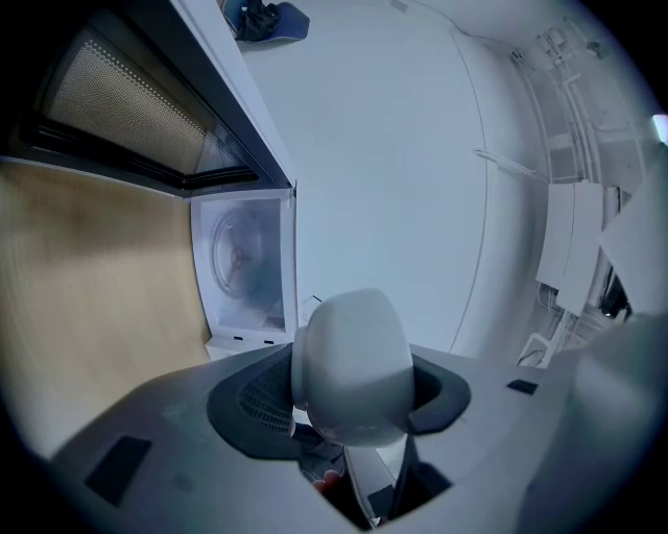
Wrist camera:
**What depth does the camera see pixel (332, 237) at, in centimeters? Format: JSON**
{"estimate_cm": 79.4}

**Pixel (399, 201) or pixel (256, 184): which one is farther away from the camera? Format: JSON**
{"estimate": "pixel (399, 201)"}

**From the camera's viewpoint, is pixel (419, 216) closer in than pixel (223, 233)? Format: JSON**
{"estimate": false}

